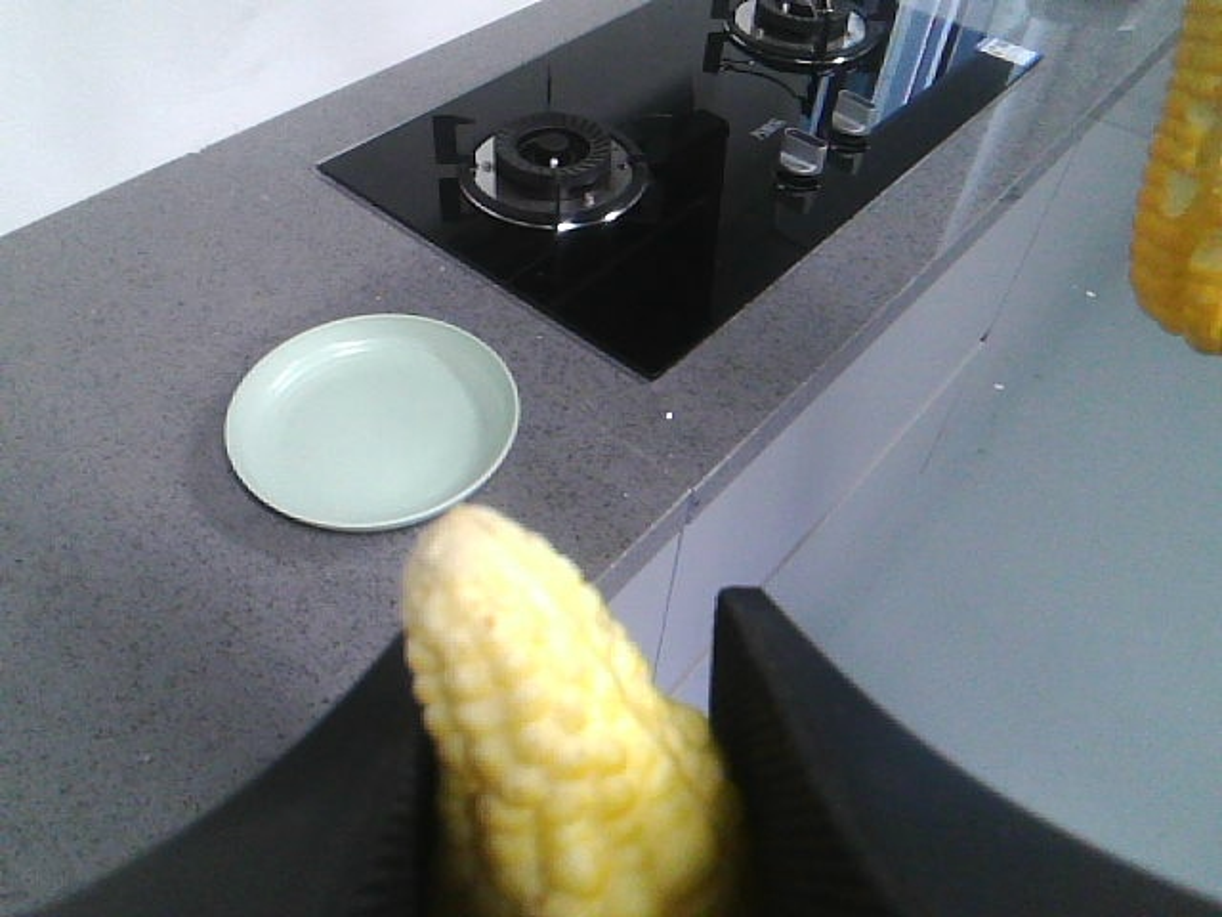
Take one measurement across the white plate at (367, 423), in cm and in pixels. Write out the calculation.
Actual size ≈ 19.5 cm
Edges: (226, 423), (516, 423)
Apparent size = 516 − 226 = 290 px
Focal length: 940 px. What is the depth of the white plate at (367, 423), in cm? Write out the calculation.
Distance from the camera = focal length × actual size ÷ apparent size = 940 × 19.5 ÷ 290 = 63.2 cm
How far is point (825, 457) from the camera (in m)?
0.94
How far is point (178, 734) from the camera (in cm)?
51.8
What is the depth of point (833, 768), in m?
0.08
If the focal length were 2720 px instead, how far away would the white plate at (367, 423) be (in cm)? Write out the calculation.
Distance from the camera = focal length × actual size ÷ apparent size = 2720 × 19.5 ÷ 290 = 182.9 cm
